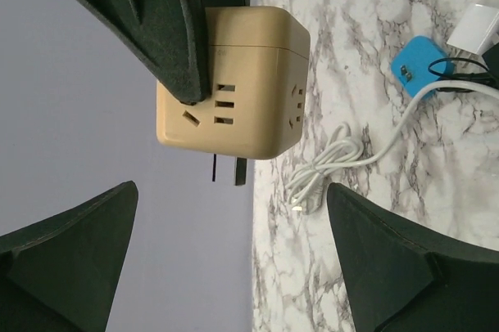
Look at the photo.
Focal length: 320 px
If the photo is cropped starting at the upper edge, would the marble located at [362, 2] be removed before the blue plug adapter located at [410, 65]?
Answer: Yes.
Turning the photo 90 degrees so its right edge becomes the bottom, would the blue plug adapter located at [410, 65] be above or below the gripper?
Answer: Below.
In a Cartesian frame with y pointing up over the image, would subtracting the y of the marble located at [362, 2] from the y of the blue plug adapter located at [410, 65] give a negative or positive number?
Answer: Negative.
Suppose two copies of the marble located at [362, 2] slid sideways at the same speed in opposite directions. Which way, left or right, is the one that exits the photo last going?
Answer: Left.
Measured horizontally, which side edge of the photo is a shorter distance from the blue plug adapter located at [410, 65]: left or right?
Answer: Right.
